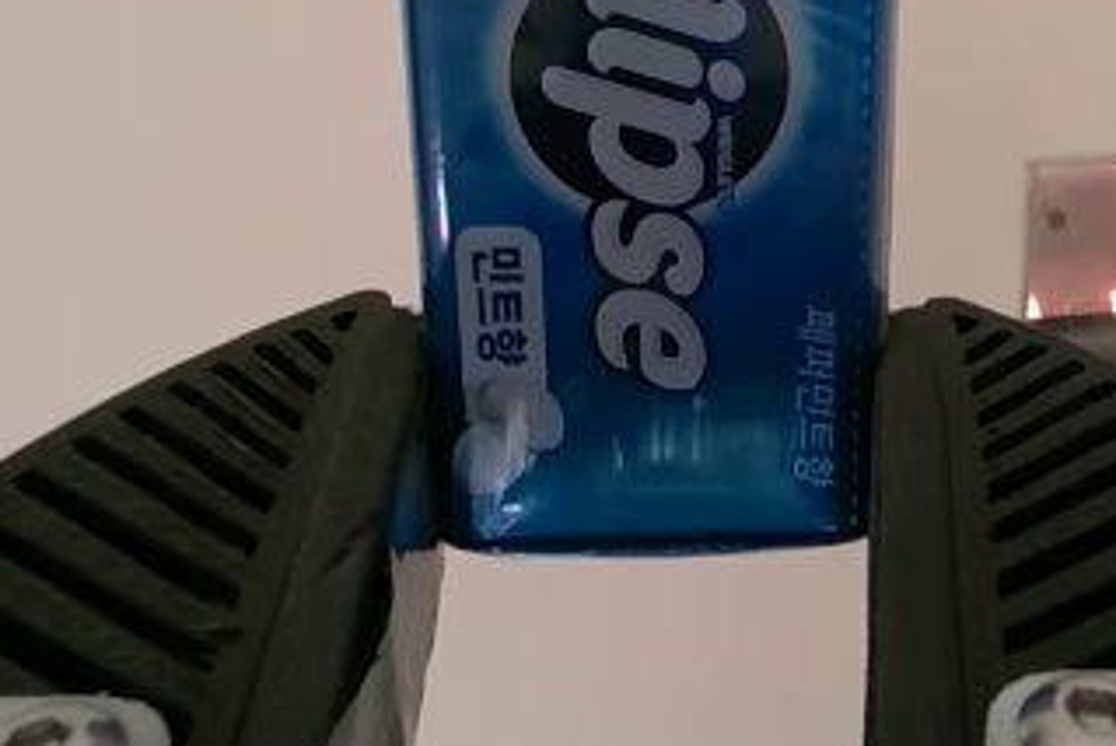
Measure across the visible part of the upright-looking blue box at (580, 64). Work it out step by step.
Physical span ≈ 3.8 cm
Edge pixels: (411, 64), (886, 64)
Span in pixels = 886 - 411 = 475 px
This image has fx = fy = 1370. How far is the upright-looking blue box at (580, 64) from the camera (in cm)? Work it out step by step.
Depth = focal length * physical span / span in pixels = 1370 * 3.8 / 475 = 11.0 cm
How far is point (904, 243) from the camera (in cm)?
24.6
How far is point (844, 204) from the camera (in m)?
0.112
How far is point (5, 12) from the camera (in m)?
0.214
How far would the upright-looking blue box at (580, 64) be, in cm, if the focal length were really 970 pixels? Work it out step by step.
Depth = focal length * physical span / span in pixels = 970 * 3.8 / 475 = 7.8 cm
